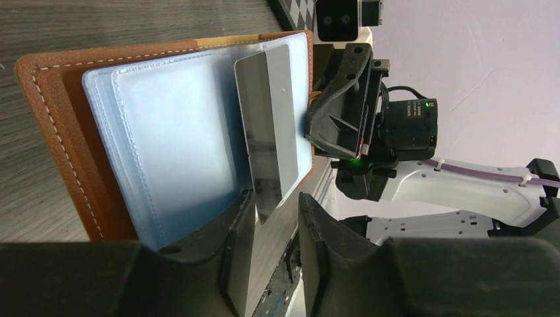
* **left or right the card holder at (49, 72):** left
* **distance from camera to the card holder at (49, 72) (millimetres):** 76
